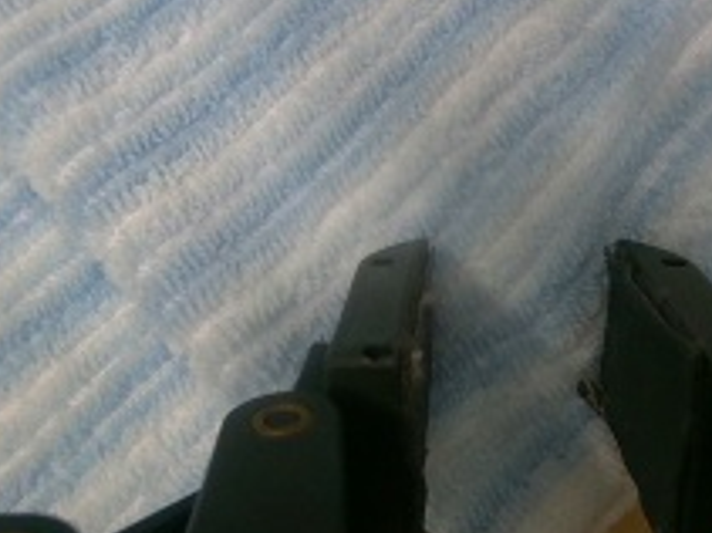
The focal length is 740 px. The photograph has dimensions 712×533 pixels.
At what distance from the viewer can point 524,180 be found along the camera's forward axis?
9.7cm

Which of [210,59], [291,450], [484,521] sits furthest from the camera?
[210,59]

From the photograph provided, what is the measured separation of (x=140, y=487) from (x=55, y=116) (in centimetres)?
5.4

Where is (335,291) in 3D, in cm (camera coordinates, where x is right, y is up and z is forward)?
(-0.2, -0.3, 9.9)

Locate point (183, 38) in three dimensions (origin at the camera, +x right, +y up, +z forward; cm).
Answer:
(-2.5, 3.3, 11.2)

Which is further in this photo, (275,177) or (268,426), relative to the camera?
(275,177)

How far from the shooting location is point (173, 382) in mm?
100

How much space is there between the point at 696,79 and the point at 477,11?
3.2 centimetres

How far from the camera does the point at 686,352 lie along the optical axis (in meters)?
0.07

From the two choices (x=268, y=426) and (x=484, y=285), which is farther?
(x=484, y=285)

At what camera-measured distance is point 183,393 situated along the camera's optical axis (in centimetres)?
10.0

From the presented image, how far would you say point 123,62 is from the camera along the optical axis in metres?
0.11

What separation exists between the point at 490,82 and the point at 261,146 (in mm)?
33

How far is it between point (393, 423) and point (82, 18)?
0.266 ft

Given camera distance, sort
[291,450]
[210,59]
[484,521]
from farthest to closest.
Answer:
[210,59] > [484,521] > [291,450]

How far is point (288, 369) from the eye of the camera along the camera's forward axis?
0.10m

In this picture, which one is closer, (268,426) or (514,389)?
(268,426)

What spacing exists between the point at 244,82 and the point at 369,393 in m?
0.06

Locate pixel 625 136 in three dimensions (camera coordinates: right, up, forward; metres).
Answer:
(0.036, 0.018, 0.095)

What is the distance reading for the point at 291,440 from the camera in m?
0.07

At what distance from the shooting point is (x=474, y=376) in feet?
0.30

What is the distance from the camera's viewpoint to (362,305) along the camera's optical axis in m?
0.08

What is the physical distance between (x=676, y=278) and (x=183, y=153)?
0.223 ft
